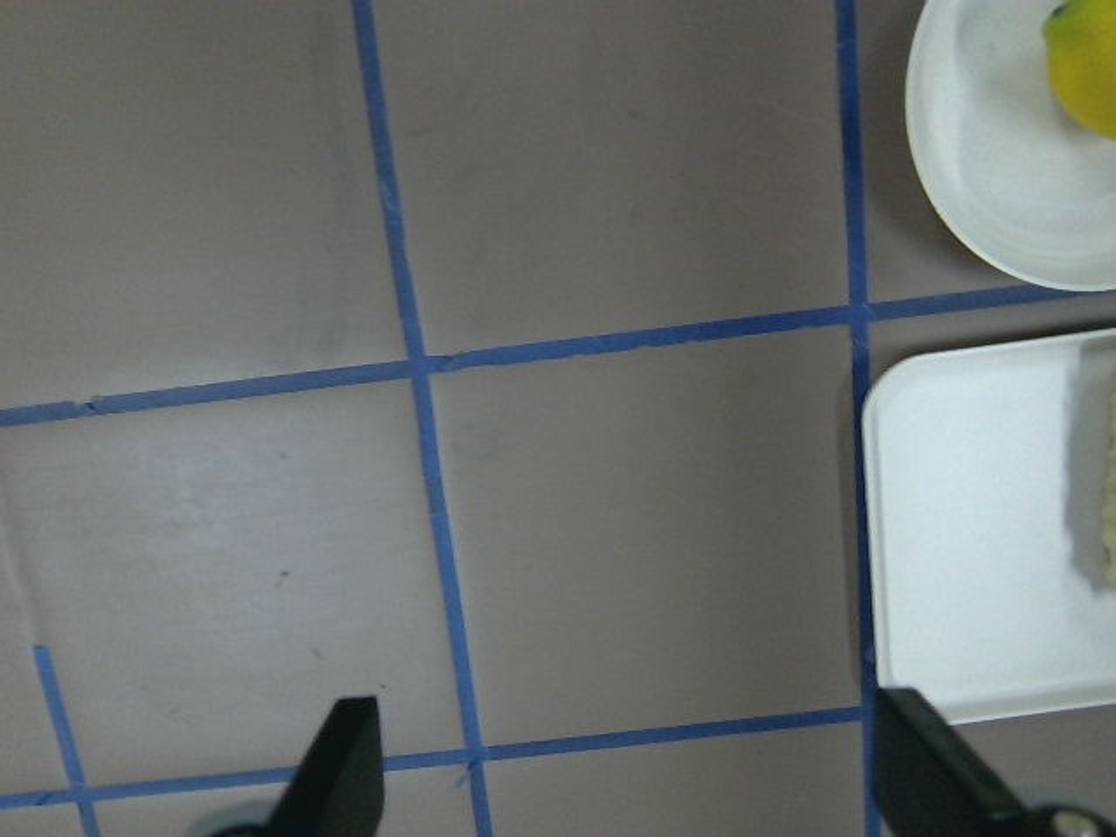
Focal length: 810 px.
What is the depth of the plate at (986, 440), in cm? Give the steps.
Physical size ≈ 22.1 cm
Opposite edges: (989, 347), (989, 717)
Size in the image = 717 − 347 = 370 px
Depth = focal length × physical size ÷ size in the image = 810 × 22.1 ÷ 370 = 48.4 cm
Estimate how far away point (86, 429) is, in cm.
45.0
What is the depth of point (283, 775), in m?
0.50
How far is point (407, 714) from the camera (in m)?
0.49
